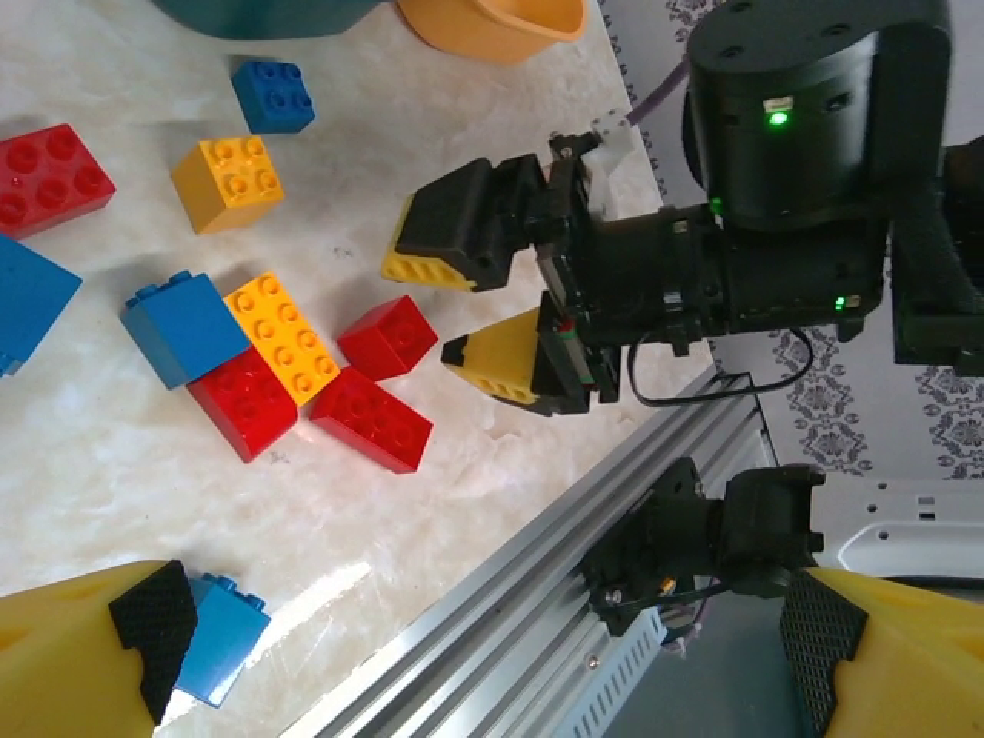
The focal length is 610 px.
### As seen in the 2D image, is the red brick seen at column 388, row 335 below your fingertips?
no

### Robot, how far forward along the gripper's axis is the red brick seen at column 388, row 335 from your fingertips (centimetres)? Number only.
22.6

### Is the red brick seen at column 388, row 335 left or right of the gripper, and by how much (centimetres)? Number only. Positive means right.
-5.2

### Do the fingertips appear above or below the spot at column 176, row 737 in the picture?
above

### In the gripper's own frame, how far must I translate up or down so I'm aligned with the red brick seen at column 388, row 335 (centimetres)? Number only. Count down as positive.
5.0

